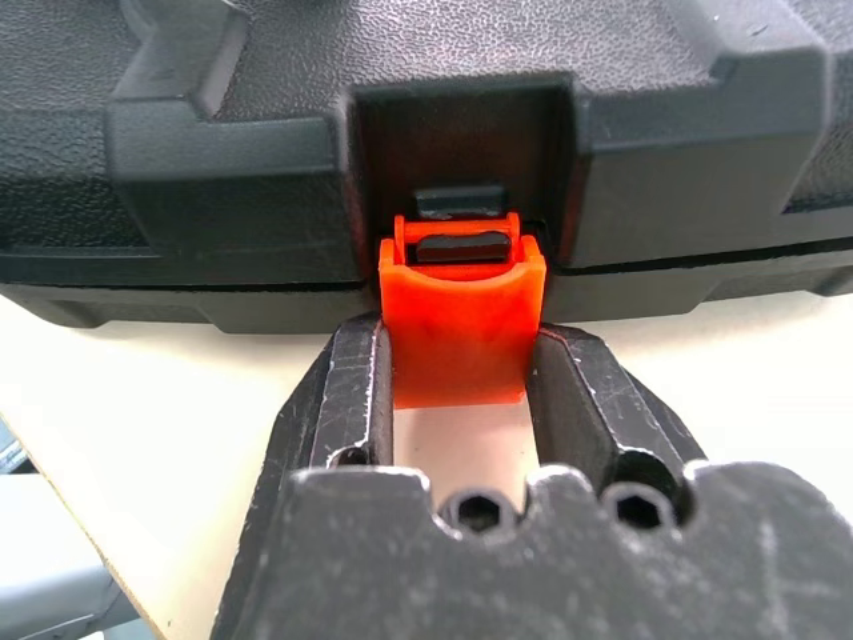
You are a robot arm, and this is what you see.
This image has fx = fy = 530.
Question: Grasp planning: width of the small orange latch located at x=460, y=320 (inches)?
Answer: Around 1.0 in across.

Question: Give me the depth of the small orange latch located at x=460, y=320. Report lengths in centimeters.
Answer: 8.9 cm from the camera.

